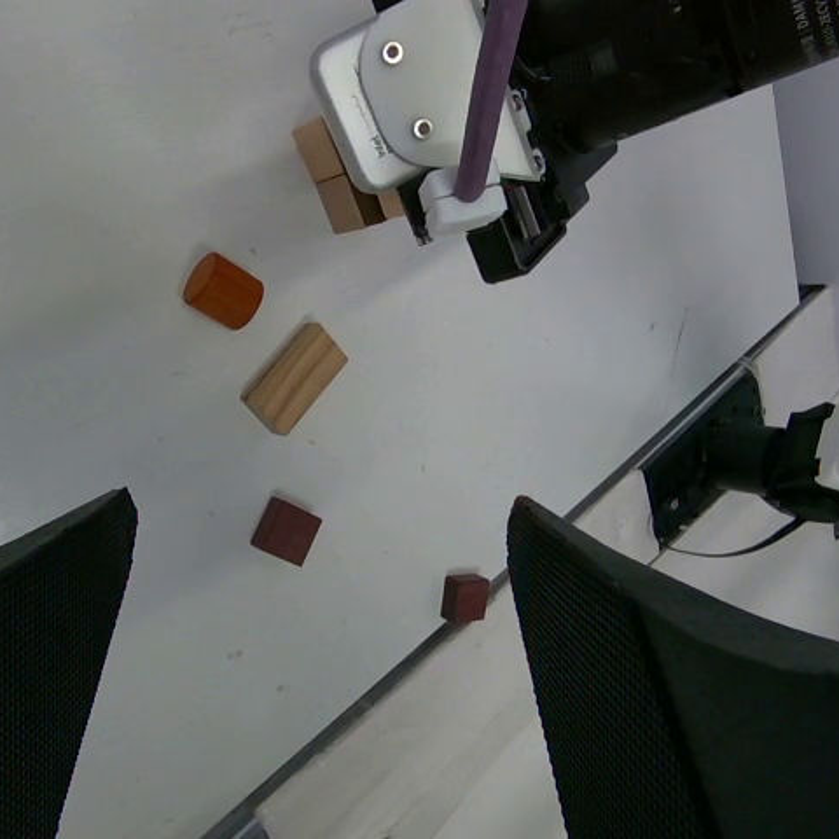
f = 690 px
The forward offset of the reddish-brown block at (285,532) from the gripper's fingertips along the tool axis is 115mm.
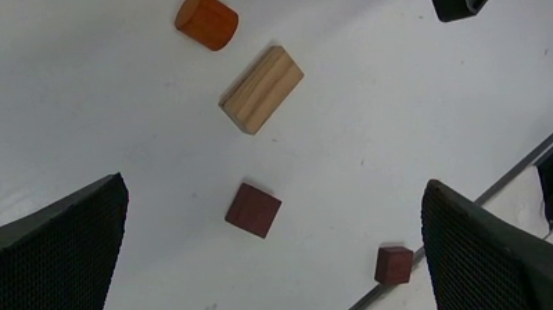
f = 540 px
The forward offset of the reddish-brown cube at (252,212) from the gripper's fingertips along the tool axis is 113mm.
